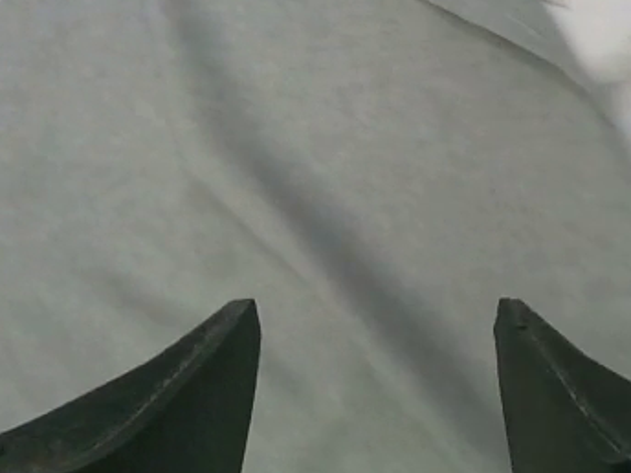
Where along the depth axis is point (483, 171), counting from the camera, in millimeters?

310 millimeters

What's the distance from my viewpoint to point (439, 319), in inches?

12.5 inches

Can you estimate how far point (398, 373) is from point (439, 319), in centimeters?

3.2 centimeters

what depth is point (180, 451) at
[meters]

0.102 meters

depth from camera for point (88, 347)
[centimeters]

41.9 centimeters

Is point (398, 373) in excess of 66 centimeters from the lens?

Nope

